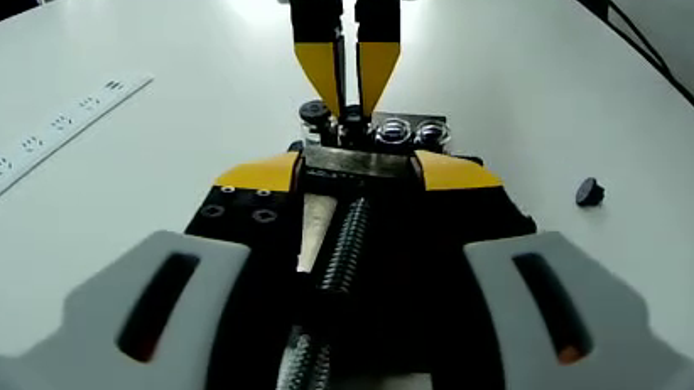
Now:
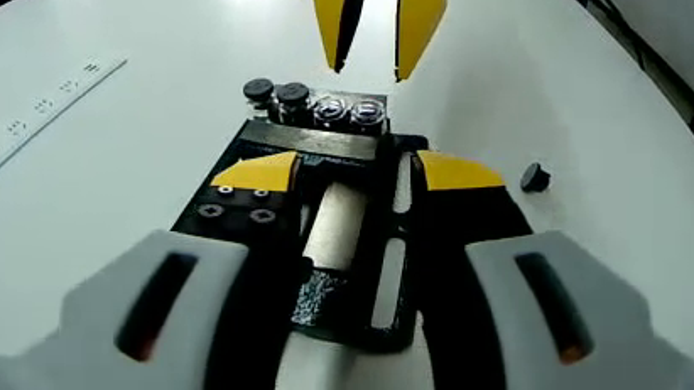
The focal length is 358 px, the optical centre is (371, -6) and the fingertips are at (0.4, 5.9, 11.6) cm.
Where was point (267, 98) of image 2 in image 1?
[324, 121]
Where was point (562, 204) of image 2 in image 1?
[610, 215]
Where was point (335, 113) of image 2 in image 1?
[398, 136]
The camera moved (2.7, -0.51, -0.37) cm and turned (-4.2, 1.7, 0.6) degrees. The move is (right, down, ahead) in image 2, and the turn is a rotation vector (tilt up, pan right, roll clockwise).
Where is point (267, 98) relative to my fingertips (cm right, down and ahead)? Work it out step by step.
In image 1: (324, 121)
Lens distortion: too large to triangulate
Depth ≈ 19.6 cm
Right of the camera ≈ -6.0 cm
Down from the camera ≈ 6.0 cm
From the fingertips = (right, down, depth) − fingertips = (-6.0, 6.0, 19.6) − (0.4, 5.9, 11.6) = (-6.4, 0.1, 8.0) cm
Would closing now pinch that exact spot? no
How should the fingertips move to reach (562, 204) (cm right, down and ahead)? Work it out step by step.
In image 1: (610, 215)
Lens distortion: too large to triangulate
Depth ≈ 17.0 cm
Right of the camera ≈ 11.8 cm
Down from the camera ≈ 12.9 cm
From the fingertips = (right, down, depth) − fingertips = (11.8, 12.9, 17.0) − (0.4, 5.9, 11.6) = (11.4, 7.0, 5.4) cm
Would closing now pinch that exact spot? no
